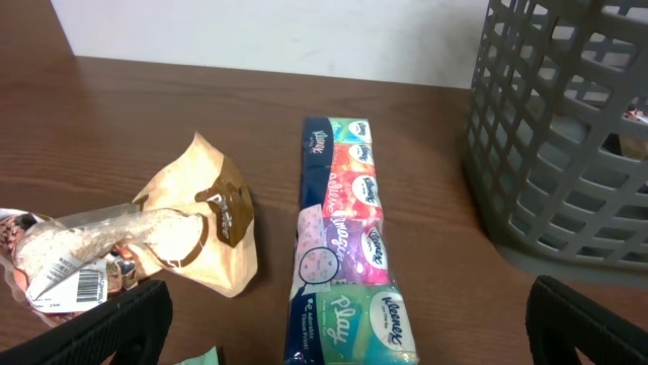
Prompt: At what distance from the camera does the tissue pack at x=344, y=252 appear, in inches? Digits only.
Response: 8.6

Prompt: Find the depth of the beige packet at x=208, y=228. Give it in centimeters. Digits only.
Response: 26.2

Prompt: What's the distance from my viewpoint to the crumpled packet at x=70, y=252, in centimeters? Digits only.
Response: 22.5

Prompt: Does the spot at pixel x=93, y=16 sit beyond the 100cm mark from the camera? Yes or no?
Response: no

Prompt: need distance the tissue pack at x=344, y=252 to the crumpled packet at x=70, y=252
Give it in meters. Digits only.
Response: 0.189

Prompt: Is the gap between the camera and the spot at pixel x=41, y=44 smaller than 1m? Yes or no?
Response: yes

